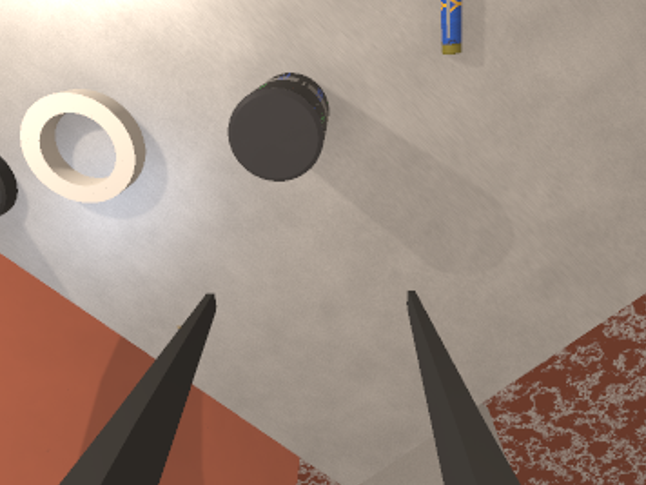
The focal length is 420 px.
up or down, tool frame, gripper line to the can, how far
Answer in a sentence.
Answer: For the arm to point straight at the can, its up/down shift in the gripper's own frame is 19 mm up.
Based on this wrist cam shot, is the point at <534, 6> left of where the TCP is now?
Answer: no
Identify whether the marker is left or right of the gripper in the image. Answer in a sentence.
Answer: To line up with the marker, the gripper must shift right.
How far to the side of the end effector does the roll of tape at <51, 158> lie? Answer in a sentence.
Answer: The arm's lateral step to align the jaws with the roll of tape is 283 mm left.
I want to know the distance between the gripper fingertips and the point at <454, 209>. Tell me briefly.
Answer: The point at <454, 209> lies roughly 335 mm from the fingertips.
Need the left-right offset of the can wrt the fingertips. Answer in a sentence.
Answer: Compared with the fingertips, the can sits off to the side by 33 mm left.
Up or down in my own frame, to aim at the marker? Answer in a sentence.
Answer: In the wrist camera image, pointing straight at the marker requires the gripper to move up.
